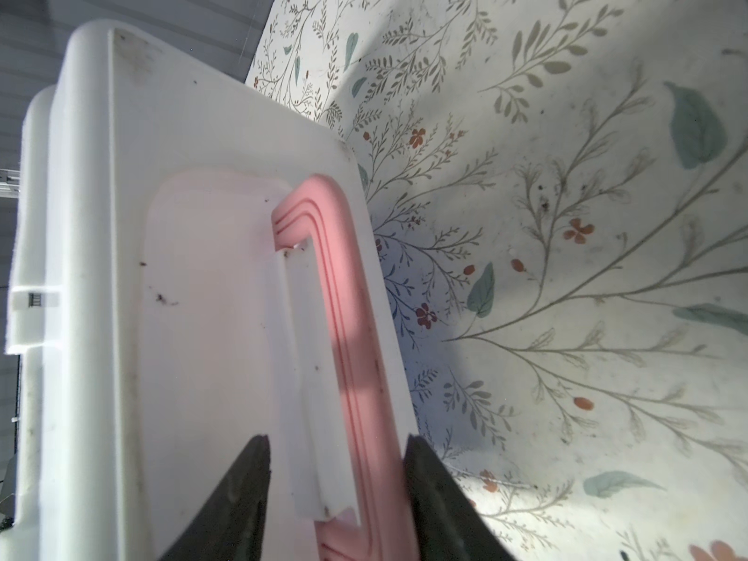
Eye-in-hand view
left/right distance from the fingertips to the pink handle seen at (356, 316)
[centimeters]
0.7 cm to the right.
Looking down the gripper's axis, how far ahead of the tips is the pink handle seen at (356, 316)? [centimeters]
2.2 cm.
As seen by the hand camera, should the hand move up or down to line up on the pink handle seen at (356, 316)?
Up.
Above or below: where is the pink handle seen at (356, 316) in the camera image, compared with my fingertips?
Above.
